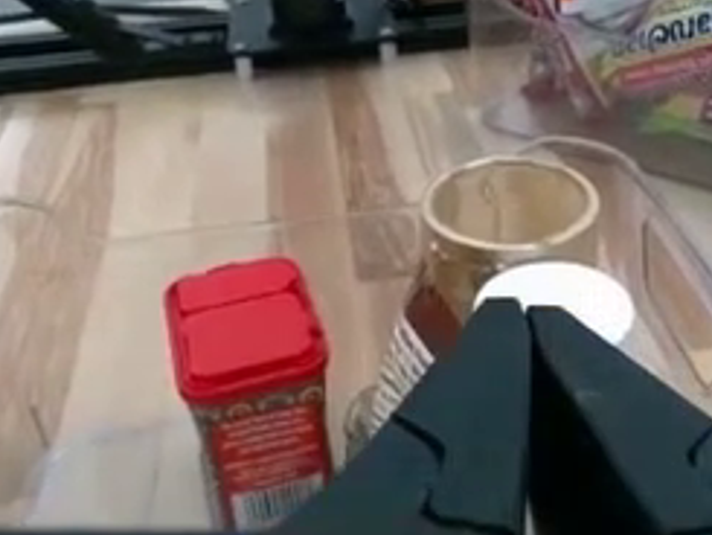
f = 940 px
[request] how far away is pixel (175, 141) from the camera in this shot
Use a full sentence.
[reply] The distance from the camera to pixel (175, 141) is 626 mm.
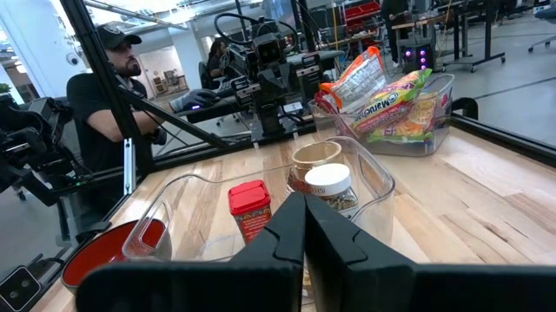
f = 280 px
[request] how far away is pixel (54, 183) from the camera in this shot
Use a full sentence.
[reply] The distance from the camera to pixel (54, 183) is 777 mm.
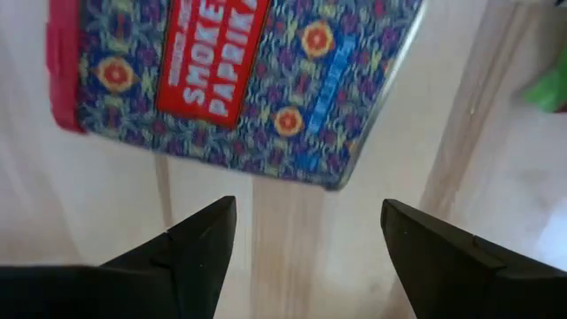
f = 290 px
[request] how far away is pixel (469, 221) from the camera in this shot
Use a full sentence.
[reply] The distance from the camera to pixel (469, 221) is 164 mm.
